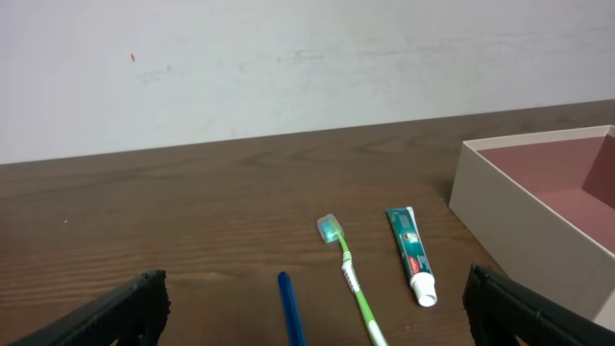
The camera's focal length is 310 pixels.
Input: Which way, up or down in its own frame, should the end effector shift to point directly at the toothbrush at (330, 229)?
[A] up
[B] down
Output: B
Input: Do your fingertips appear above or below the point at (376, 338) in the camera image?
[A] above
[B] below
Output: A
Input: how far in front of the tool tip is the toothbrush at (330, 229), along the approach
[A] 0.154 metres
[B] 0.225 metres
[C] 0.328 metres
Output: B
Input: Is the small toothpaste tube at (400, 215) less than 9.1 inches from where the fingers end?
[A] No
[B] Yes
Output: A
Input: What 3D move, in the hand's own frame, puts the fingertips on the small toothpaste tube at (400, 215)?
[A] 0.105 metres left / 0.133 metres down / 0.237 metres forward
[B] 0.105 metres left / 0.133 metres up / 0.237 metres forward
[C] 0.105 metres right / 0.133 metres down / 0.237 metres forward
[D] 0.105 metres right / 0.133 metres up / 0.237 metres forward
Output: C
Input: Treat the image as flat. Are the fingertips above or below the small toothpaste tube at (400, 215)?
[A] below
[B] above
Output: A
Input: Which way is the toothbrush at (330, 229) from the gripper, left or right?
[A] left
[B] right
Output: B
